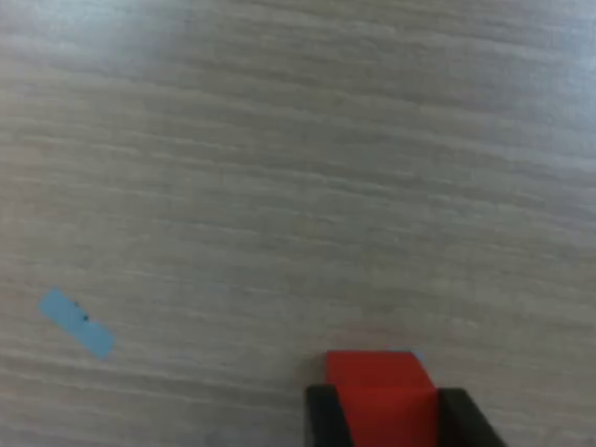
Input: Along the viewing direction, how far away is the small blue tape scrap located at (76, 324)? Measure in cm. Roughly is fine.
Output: 18 centimeters
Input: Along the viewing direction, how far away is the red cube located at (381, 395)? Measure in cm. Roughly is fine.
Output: 16 centimeters
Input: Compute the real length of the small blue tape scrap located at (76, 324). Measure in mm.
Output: 24 millimeters
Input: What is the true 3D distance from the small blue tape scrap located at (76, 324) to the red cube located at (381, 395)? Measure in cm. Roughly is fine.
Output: 9 centimeters
